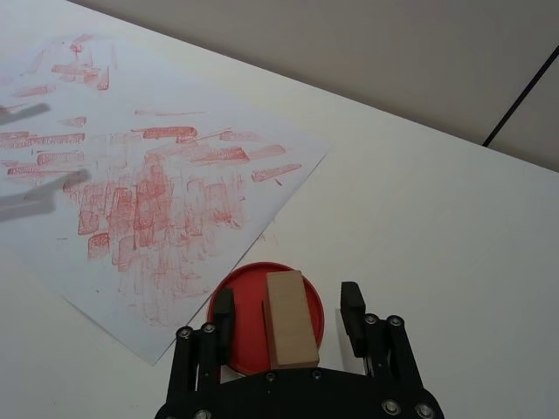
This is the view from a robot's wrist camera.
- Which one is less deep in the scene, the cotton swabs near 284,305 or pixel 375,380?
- I can't see the cotton swabs here.
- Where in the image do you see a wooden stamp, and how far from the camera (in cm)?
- 290,322, 15.4 centimeters
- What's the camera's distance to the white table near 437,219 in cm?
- 26.2 centimeters
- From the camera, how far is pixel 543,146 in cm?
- 30.2 centimeters
